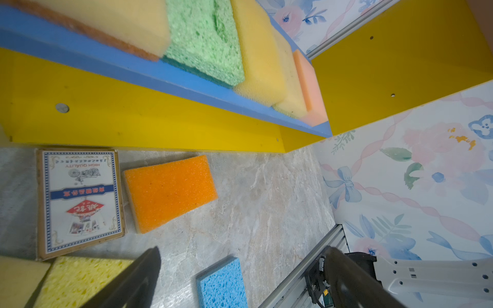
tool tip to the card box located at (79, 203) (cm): 17
